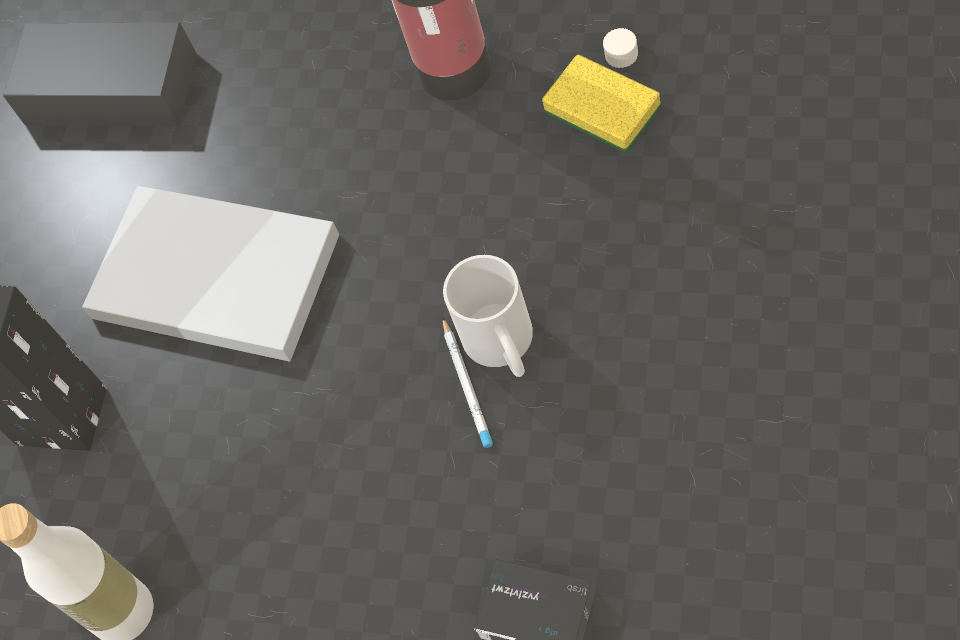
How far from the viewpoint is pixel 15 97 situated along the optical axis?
5.336ft

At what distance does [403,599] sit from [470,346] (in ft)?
0.77

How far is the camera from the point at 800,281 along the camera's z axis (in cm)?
143.4

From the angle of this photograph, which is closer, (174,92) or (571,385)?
(571,385)

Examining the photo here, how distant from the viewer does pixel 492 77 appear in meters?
1.60

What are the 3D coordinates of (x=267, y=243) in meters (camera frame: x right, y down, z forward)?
(-0.206, -0.074, 1.521)

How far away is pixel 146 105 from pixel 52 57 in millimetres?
121

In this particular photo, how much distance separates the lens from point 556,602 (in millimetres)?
1305

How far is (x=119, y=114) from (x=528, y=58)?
0.43m

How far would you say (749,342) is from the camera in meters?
1.42

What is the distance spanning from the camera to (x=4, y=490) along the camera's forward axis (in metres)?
1.48

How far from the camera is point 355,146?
1.59 m

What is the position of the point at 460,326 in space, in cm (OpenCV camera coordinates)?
(-1.7, 0.6, 139.2)

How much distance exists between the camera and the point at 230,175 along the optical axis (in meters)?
1.60

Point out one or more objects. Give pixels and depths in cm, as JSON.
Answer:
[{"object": "box", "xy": [212, 272], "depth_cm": 151.6}, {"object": "pencil", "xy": [467, 386], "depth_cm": 143.3}]

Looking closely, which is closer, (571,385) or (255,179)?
(571,385)

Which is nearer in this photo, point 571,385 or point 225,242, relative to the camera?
point 571,385

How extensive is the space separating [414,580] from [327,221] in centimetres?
36.9
